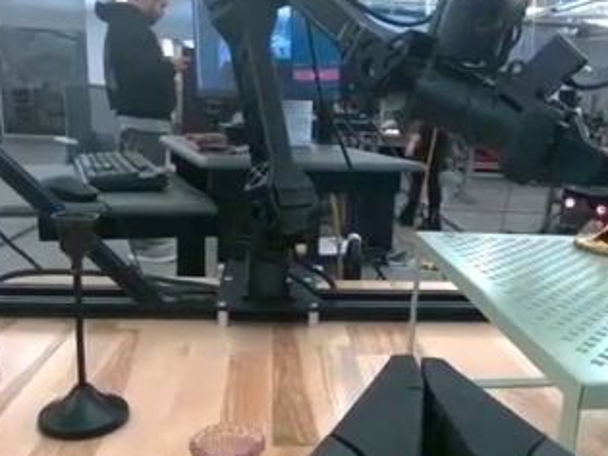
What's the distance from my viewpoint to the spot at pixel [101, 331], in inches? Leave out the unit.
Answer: 28.3
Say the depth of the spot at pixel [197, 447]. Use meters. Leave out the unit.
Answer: 0.317
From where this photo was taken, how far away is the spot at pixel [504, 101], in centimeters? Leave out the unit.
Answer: 51.3
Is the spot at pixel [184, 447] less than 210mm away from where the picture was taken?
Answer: No
